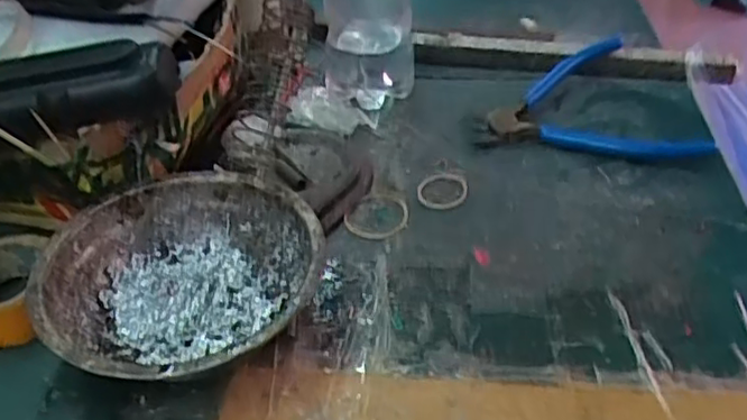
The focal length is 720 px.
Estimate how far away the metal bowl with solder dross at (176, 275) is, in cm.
33.5
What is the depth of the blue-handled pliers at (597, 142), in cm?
48.4
